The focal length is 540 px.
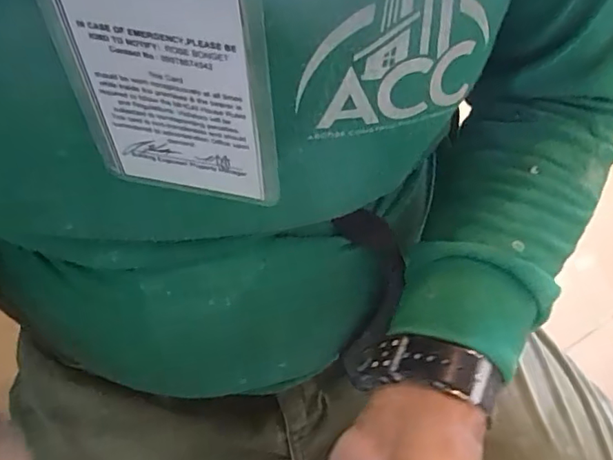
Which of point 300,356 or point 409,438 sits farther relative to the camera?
point 300,356

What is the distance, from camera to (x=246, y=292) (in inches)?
11.69

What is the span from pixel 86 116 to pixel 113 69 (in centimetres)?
2.8

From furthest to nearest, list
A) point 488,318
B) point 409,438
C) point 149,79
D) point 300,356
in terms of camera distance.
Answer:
1. point 300,356
2. point 488,318
3. point 409,438
4. point 149,79

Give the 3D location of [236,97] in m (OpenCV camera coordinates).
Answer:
(-0.022, -0.042, 0.176)

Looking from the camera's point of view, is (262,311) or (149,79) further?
(262,311)

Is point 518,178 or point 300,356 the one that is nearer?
point 518,178

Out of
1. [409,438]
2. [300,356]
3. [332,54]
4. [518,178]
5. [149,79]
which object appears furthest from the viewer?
[300,356]

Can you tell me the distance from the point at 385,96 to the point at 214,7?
0.086 metres

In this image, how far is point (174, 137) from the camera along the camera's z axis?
198 millimetres

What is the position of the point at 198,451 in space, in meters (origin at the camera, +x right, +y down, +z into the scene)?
(-0.076, 0.158, 0.392)

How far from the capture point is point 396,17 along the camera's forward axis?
19.6 centimetres

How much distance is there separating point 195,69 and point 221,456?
0.308 m

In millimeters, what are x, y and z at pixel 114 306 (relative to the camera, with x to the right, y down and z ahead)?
(-104, 42, 306)

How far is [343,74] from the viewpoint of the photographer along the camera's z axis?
20.9cm

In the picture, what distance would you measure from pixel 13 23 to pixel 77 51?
0.018m

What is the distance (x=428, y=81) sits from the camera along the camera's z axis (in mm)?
221

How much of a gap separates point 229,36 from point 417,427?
6.69 inches

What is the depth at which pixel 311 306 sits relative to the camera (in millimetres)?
317

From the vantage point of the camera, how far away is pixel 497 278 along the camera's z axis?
26.1 cm

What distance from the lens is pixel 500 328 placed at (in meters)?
0.253

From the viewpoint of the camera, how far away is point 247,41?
0.525 ft
